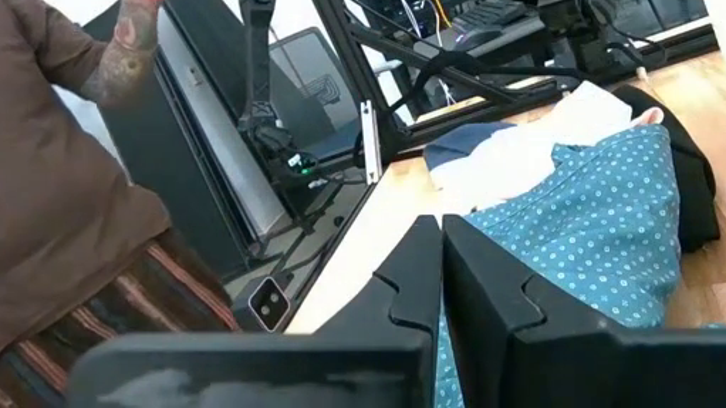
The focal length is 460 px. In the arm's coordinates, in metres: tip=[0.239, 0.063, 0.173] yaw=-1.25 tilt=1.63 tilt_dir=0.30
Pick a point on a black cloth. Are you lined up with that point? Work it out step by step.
Black cloth: pixel (699, 231)
Going straight down, the gripper lands: below the image
Error right in the image ≈ 0.140 m
Error up in the image ≈ 0.197 m
Image right, in the arm's axes = (cos(yaw), sin(yaw)) = (cos(-1.25), sin(-1.25)) = (0.315, -0.949)
Image up, in the arm's axes = (-sin(yaw), cos(yaw)) = (0.949, 0.315)
Move = error right × image right + error up × image up = 0.140 × (0.315, -0.949) + 0.197 × (0.949, 0.315) = (0.231, -0.071) m
New position = tip + move = (0.239, 0.063) + (0.231, -0.071) = (0.470, -0.008) m
Length of the move = √(0.231² + (-0.071)²) = 0.242 m
Lined up (within 0.02 m)? 0.242 ≥ 0.02, so no
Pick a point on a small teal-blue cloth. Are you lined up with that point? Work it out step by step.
Small teal-blue cloth: pixel (588, 225)
Going straight down, the gripper lands: below the image
Error right in the image ≈ 0.062 m
Error up in the image ≈ 0.157 m
Image right, in the arm's axes = (cos(yaw), sin(yaw)) = (cos(-1.25), sin(-1.25)) = (0.315, -0.949)
Image up, in the arm's axes = (-sin(yaw), cos(yaw)) = (0.949, 0.315)
Move = error right × image right + error up × image up = 0.062 × (0.315, -0.949) + 0.157 × (0.949, 0.315) = (0.169, -0.009) m
New position = tip + move = (0.239, 0.063) + (0.169, -0.009) = (0.408, 0.054) m
Length of the move = √(0.169² + (-0.009)²) = 0.169 m
Lined up (within 0.02 m)? 0.169 ≥ 0.02, so no
